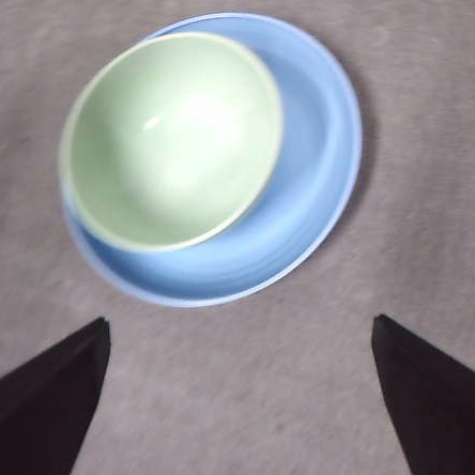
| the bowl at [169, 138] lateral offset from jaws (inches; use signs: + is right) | -2.1 |
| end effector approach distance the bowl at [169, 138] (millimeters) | 246 |
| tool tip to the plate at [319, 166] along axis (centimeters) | 20.4 |
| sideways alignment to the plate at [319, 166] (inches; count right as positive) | +2.0 |
